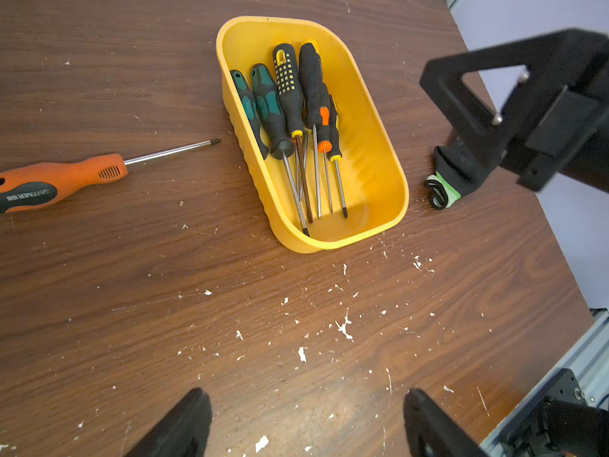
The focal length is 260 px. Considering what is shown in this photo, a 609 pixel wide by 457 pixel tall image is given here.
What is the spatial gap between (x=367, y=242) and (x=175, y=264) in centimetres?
22.9

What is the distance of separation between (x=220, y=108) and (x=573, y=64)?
0.991 feet

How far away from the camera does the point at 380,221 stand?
0.311 meters

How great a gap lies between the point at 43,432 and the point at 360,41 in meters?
0.595

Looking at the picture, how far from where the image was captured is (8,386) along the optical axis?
180 mm

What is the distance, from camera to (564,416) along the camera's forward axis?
1.075 ft

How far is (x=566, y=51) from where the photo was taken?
0.132m

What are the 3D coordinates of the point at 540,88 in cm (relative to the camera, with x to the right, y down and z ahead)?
(12.5, -6.9, 14.2)

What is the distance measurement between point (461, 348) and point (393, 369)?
0.396 feet

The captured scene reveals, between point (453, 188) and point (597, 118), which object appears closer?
point (597, 118)

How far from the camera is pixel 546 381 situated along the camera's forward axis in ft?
1.278

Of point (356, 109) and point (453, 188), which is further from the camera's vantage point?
point (453, 188)

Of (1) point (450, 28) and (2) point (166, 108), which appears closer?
(2) point (166, 108)

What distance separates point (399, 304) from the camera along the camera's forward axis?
32.9 cm

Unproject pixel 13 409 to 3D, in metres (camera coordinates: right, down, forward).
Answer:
(-0.213, 0.123, 0.177)

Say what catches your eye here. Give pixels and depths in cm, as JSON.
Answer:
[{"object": "brown wood-grain desktop", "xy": [214, 317], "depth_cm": 24.5}, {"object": "orange-and-black-handled screwdriver", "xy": [53, 184], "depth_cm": 20.9}, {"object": "yellow plastic storage box", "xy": [381, 166], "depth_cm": 32.4}]

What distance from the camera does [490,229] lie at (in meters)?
0.447

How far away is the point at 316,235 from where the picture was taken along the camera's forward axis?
31.0 centimetres
